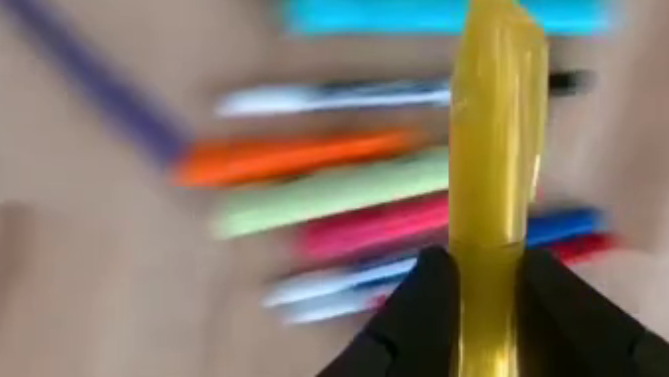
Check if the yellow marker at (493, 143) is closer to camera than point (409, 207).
yes

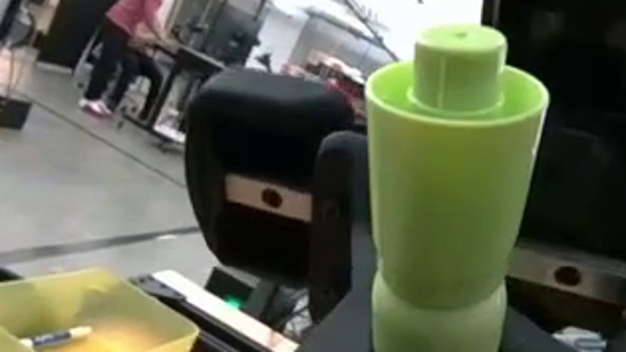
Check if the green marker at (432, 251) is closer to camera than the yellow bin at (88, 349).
yes

